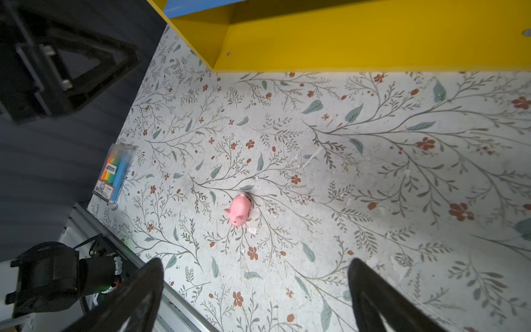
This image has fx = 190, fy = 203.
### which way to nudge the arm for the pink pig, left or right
left

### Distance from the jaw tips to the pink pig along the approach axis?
16.4 centimeters

